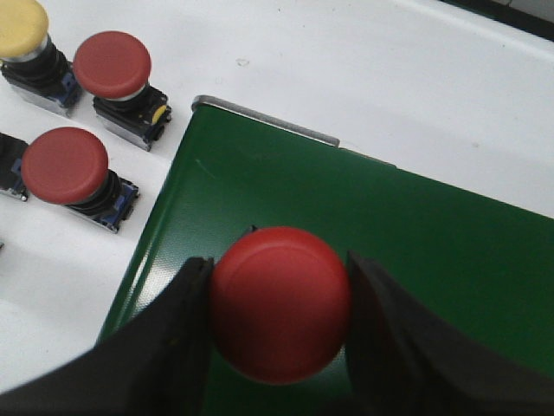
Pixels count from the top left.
<question>Suppose someone pokes the yellow cap at <25, 29> so it slides right in the picture; does it go away from the centre or toward the centre of the frame?</question>
<answer>toward the centre</answer>
<question>Camera's view: is rightward or leftward the way to push the red mushroom-shaped push button at <281, 303> so it ends up touching the yellow cap at <25, 29>?</question>
<answer>leftward</answer>
<question>Sweeping upward from the bottom border of the picture, would the yellow cap at <25, 29> be reached before the red mushroom-shaped push button at <281, 303>?</question>
<answer>no</answer>
